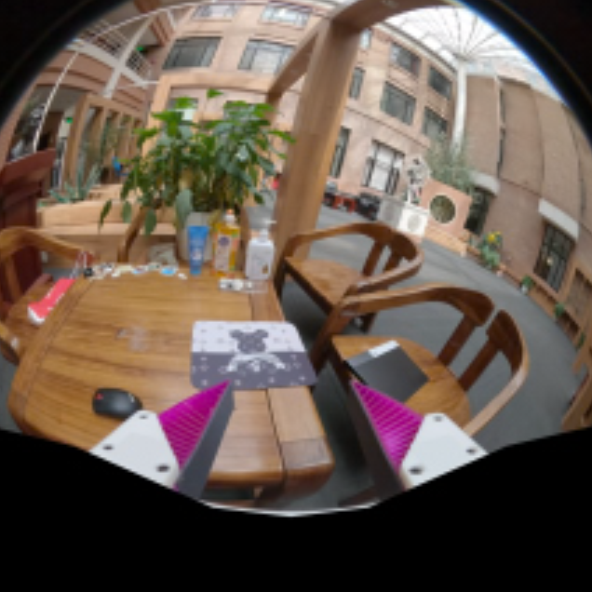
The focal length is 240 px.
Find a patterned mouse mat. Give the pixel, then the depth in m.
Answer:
(249, 353), 0.508 m

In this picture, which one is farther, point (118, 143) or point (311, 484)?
point (118, 143)

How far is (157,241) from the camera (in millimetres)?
1547

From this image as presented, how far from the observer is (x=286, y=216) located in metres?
1.809

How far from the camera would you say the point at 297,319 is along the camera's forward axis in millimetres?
1784

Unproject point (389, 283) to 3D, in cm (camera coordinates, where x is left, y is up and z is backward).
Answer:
(-44.9, 6.0, -111.4)

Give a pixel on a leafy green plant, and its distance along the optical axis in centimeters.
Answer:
[216,157], 88.5 centimeters

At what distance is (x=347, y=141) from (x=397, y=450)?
7884mm

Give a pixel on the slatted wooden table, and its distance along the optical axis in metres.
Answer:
[146, 333], 0.471 metres

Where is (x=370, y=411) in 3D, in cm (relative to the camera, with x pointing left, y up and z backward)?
(-4.0, -6.2, -11.6)

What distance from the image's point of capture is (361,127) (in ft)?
19.610

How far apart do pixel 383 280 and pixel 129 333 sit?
3.339ft

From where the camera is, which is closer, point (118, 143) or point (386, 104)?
point (118, 143)

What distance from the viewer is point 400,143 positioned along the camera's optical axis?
643.1 cm

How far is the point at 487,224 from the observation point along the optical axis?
611.2 cm

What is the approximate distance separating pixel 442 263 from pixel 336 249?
275.3cm

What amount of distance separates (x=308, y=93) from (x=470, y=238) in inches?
309.05

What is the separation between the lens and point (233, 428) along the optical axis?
0.347m

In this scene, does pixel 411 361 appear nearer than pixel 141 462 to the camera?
No

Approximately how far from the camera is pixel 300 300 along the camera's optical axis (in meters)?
2.045
